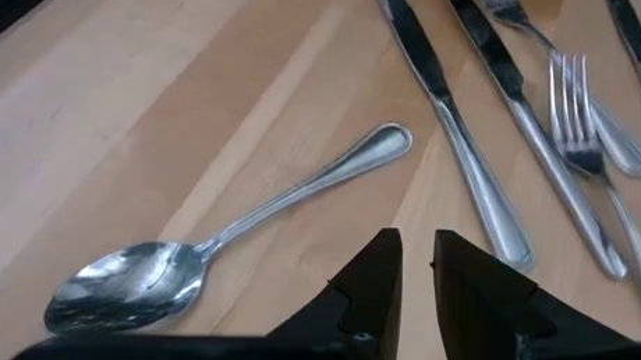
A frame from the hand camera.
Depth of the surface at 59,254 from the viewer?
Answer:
approximately 20.5 cm
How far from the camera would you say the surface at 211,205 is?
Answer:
approximately 21.9 cm
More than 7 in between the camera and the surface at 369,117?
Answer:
yes
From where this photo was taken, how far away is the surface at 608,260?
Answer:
approximately 21.1 cm
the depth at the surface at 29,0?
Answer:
approximately 27.0 cm
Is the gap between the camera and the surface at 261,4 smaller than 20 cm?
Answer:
no
